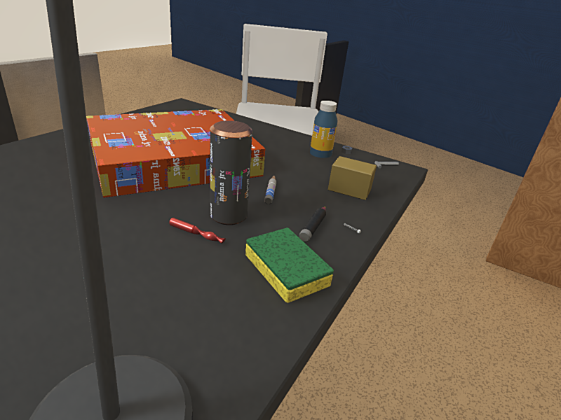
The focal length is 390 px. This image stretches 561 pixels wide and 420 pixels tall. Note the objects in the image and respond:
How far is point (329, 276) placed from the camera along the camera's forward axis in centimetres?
43.7

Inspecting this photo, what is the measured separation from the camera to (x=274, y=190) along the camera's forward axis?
62.1 cm

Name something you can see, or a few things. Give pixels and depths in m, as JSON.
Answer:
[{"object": "sponge", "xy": [288, 264], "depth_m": 0.437}, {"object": "box", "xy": [157, 150], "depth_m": 0.600}, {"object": "block", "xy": [352, 178], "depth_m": 0.628}, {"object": "can", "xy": [229, 171], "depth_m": 0.490}]

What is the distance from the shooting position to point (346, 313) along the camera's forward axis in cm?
147.1

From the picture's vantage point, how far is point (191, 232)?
19.96 inches

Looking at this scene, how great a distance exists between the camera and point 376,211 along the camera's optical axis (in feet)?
2.003

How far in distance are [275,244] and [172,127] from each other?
347 millimetres

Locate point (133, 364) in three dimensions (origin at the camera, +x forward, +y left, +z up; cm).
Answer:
(31.8, 12.0, -12.7)

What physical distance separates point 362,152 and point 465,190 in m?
1.980

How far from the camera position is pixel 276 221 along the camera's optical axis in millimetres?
557

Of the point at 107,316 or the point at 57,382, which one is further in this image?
the point at 57,382

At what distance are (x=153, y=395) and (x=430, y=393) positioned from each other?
3.810ft

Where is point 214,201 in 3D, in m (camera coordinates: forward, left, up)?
(0.521, 0.089, 0.012)

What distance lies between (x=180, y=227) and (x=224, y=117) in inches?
12.94

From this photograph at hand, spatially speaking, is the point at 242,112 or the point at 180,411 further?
the point at 242,112

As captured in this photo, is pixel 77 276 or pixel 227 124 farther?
pixel 227 124

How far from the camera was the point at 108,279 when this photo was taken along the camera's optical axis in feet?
1.392

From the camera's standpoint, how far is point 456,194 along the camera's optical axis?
8.035 feet
